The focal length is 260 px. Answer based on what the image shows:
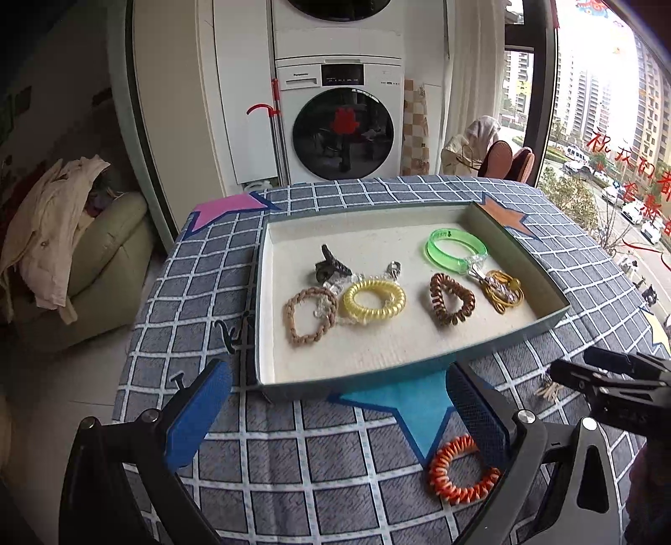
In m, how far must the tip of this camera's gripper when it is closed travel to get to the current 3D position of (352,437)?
0.073

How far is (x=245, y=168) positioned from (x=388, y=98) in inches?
30.67

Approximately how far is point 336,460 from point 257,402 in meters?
0.073

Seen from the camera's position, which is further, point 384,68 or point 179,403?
point 384,68

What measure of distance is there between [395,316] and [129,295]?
3.126ft

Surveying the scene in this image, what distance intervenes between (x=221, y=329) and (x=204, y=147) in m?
0.852

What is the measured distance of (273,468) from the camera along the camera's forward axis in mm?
139

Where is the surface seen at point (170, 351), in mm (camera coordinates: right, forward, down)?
(-165, 210, 63)

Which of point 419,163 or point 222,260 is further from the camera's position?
point 419,163

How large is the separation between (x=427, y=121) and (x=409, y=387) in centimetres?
147.5

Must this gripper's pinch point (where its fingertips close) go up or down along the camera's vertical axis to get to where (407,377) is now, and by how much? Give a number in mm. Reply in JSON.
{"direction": "down", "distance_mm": 31}

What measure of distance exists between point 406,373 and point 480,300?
0.125 m

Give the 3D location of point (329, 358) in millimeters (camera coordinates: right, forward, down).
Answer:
(-7, 200, 57)

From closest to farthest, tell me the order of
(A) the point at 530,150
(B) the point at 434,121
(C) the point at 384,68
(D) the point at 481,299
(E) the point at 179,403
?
(E) the point at 179,403 < (D) the point at 481,299 < (A) the point at 530,150 < (C) the point at 384,68 < (B) the point at 434,121

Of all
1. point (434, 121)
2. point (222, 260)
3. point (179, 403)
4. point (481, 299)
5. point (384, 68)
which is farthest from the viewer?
point (434, 121)

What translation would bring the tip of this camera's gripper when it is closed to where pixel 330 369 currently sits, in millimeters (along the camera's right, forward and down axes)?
(-6, 62, 29)

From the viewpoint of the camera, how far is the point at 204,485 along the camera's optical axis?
12.6cm

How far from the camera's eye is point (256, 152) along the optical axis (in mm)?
1087

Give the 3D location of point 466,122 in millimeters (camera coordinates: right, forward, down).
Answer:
(608, 934, -777)

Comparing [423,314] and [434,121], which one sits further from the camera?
[434,121]

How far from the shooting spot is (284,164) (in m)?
0.976

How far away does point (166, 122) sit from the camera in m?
0.633

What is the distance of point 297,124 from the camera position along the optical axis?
101.3 centimetres

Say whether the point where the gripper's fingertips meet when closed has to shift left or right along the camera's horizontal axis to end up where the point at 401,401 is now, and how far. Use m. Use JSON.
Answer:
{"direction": "right", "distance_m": 0.047}

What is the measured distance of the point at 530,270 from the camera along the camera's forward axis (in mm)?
237

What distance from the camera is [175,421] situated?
0.201 feet

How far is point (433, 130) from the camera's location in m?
1.217
